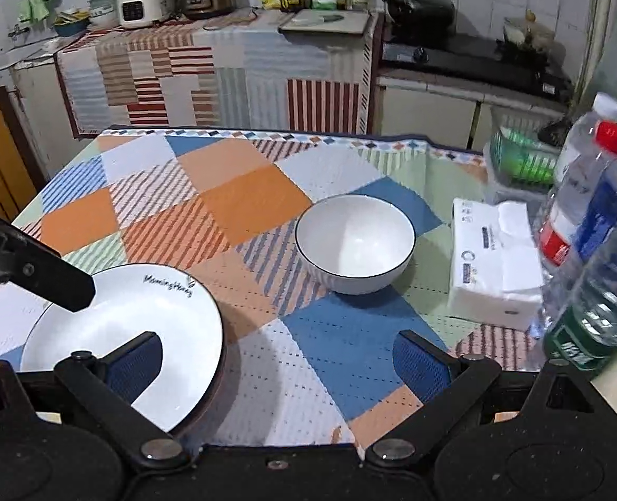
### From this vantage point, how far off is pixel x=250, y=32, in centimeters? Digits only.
115.6

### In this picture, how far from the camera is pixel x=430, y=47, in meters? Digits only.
1.161

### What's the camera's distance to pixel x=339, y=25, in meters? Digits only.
1.127

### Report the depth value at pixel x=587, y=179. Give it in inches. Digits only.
10.9

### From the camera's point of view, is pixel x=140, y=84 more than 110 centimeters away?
Yep

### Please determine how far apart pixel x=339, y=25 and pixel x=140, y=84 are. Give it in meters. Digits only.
0.812

